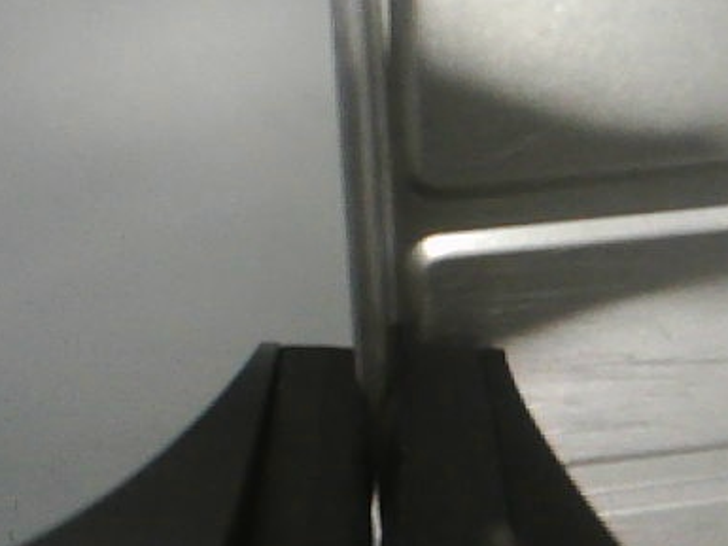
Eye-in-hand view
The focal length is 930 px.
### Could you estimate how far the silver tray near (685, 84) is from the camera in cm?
Seen from the camera, the silver tray near (685, 84) lies at a depth of 11.5 cm.

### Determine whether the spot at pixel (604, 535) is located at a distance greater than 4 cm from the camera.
yes

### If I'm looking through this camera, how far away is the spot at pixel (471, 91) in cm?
The camera sees the spot at pixel (471, 91) at a depth of 11.4 cm.

